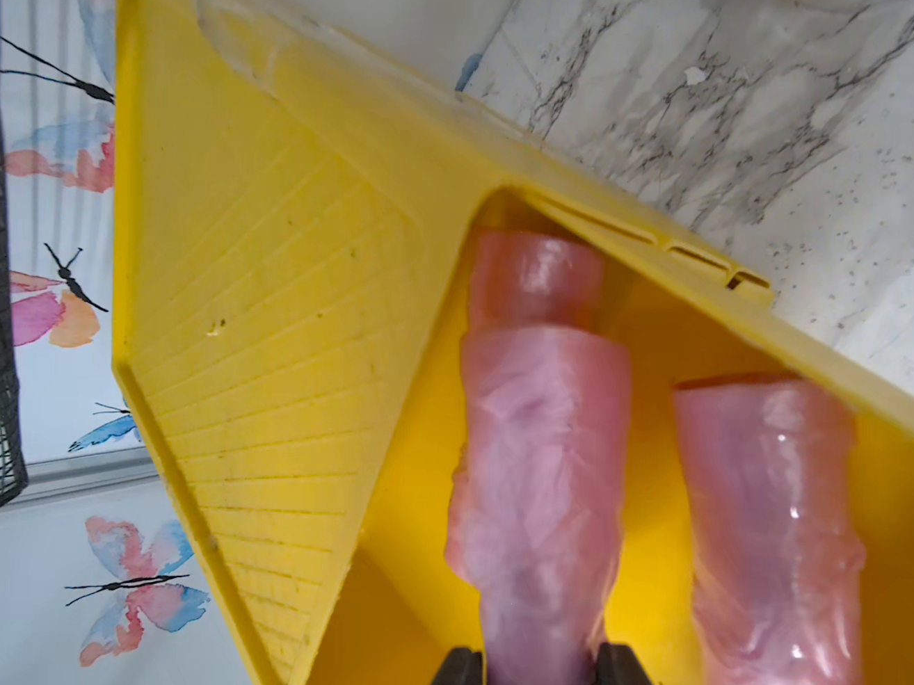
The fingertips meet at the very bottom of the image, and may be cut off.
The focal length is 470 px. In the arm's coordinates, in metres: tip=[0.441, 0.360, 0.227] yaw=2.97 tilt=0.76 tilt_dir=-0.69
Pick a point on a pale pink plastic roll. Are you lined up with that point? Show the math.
Pale pink plastic roll: at (766, 435)
Going straight down, the gripper lands at: (528, 677)
Error right in the picture ≈ 0.034 m
Error up in the picture ≈ 0.046 m
Picture right, in the arm's axes = (cos(yaw), sin(yaw)) = (cos(2.97), sin(2.97)) = (-0.985, 0.171)
Picture up, in the arm's axes = (-sin(yaw), cos(yaw)) = (-0.171, -0.985)
Move = error right * picture right + error up * picture up = 0.034 * (-0.985, 0.171) + 0.046 * (-0.171, -0.985) = (-0.041, -0.039) m
Target = tip + move = (0.441, 0.360) + (-0.041, -0.039) = (0.400, 0.321) m
Distance to move = sqrt((-0.041)^2 + (-0.039)^2) = 0.057 m
Lined up (within 0.02 m)? 0.057 >= 0.02, so no
